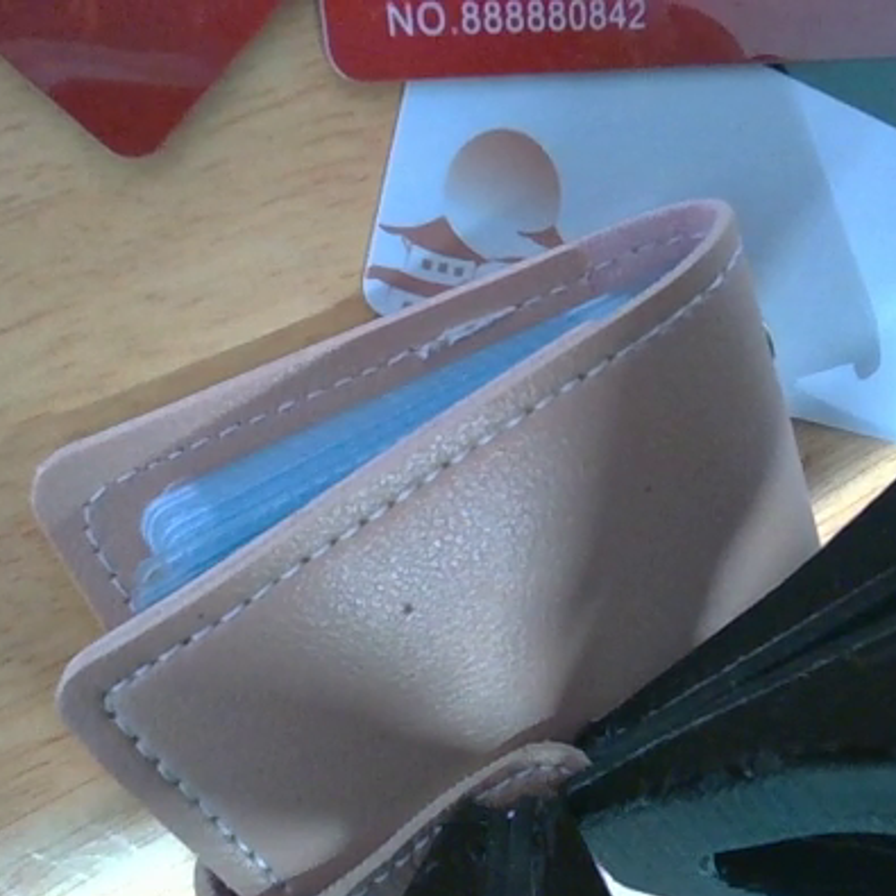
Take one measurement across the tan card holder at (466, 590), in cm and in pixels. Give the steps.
Physical span ≈ 7.2 cm
Edges: (103, 765), (804, 479)
Span in the image = √((804 - 103)² + (765 - 479)²) = 757 px
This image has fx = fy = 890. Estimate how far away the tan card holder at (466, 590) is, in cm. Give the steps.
Depth = focal length · physical span / span in the image = 890 · 7.2 / 757 = 8.5 cm
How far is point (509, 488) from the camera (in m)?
0.08
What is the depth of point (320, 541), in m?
0.07
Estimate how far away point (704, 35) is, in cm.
8.4
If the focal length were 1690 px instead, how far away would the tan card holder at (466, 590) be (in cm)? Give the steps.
Depth = focal length · physical span / span in the image = 1690 · 7.2 / 757 = 16.1 cm
